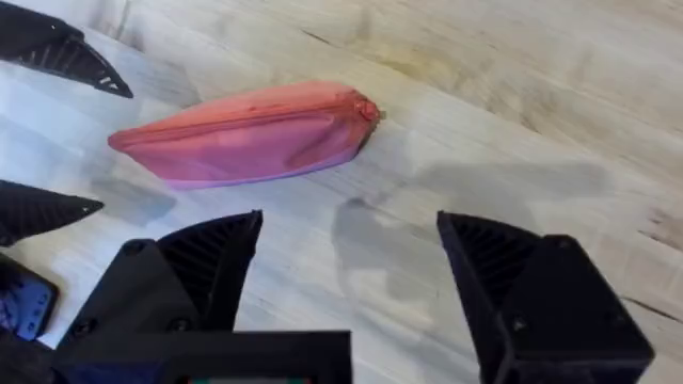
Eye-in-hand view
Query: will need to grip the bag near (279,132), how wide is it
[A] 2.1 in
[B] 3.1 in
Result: [B]
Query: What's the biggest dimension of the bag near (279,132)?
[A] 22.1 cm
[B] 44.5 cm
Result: [A]
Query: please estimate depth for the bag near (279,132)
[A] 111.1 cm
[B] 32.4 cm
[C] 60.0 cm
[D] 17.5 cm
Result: [B]
